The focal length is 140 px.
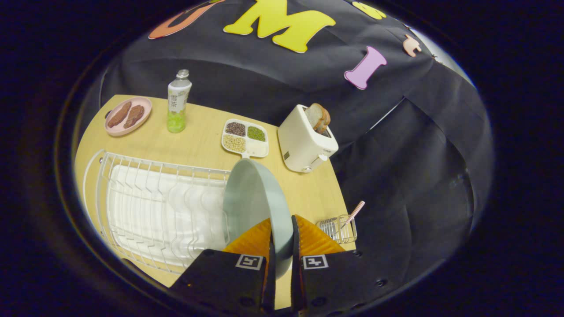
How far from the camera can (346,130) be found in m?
0.83

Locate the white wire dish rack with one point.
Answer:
(154, 206)

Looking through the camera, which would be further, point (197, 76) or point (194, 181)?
point (197, 76)

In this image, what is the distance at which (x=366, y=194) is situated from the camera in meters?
0.79

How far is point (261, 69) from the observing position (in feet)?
1.43

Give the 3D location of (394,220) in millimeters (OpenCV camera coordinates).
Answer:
(630, 388, 567)

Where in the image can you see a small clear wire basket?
(336, 230)

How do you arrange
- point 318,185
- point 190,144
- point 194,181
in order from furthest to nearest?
point 318,185, point 190,144, point 194,181

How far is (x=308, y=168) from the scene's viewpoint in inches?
19.76

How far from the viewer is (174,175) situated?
28.1 centimetres

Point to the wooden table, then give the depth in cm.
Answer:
(202, 145), 40.0 cm

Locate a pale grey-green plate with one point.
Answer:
(253,200)

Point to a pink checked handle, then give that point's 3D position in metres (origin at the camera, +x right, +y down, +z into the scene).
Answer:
(354,213), at (0.191, 0.163, 0.337)

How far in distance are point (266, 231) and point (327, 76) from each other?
677 mm

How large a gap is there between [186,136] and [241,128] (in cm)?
22.0

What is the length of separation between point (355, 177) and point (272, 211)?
3.053 ft

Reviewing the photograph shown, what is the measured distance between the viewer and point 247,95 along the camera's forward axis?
535mm

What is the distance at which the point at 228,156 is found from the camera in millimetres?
425

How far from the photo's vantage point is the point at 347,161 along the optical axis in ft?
3.20

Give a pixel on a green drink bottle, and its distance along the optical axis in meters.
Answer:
[178, 106], 0.280 meters

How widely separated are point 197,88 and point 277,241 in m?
0.65

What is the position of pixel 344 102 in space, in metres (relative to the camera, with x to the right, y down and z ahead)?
(0.310, -0.363, 0.649)

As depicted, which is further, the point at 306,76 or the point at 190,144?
the point at 306,76
